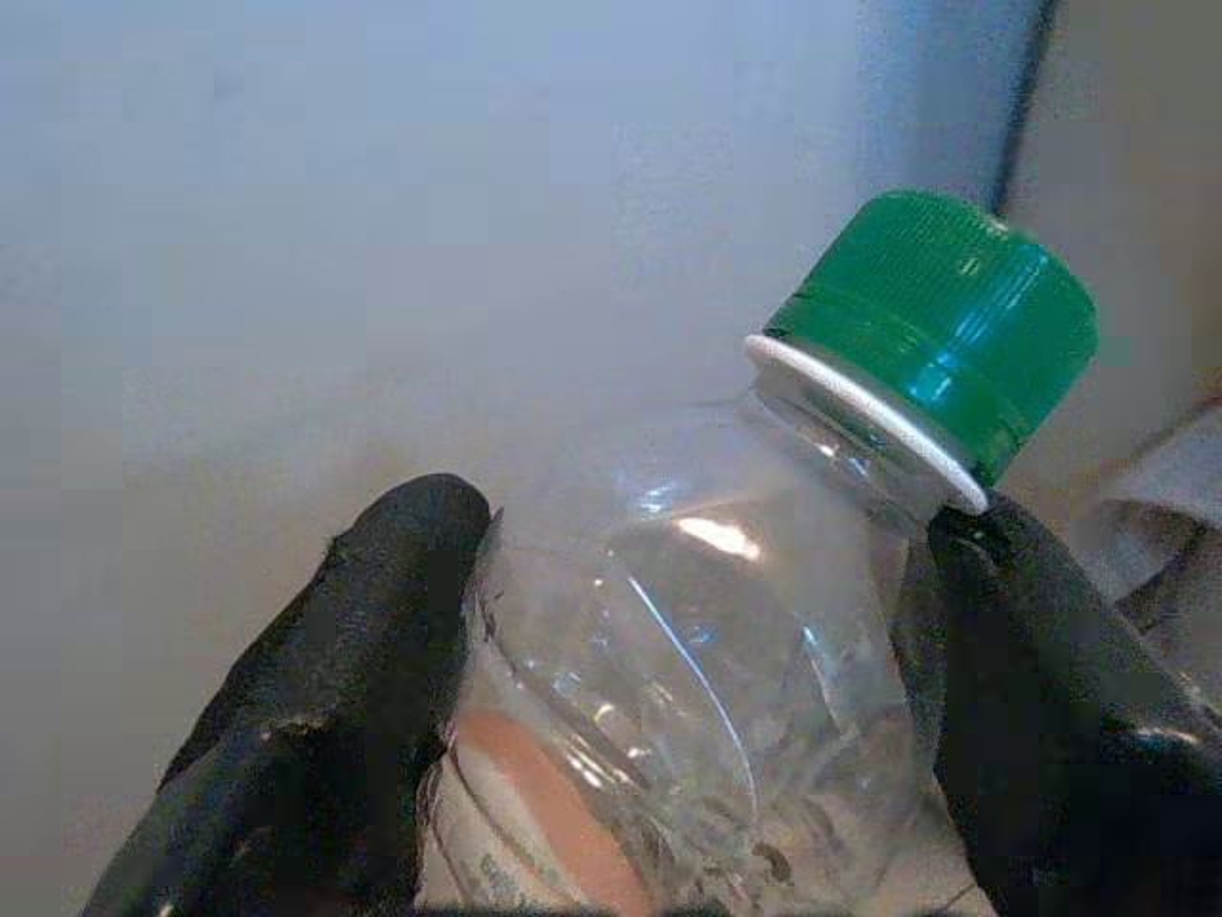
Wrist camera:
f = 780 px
1. 4 centimeters wide hole, the green cap at pixel column 940, row 300 pass or not
yep
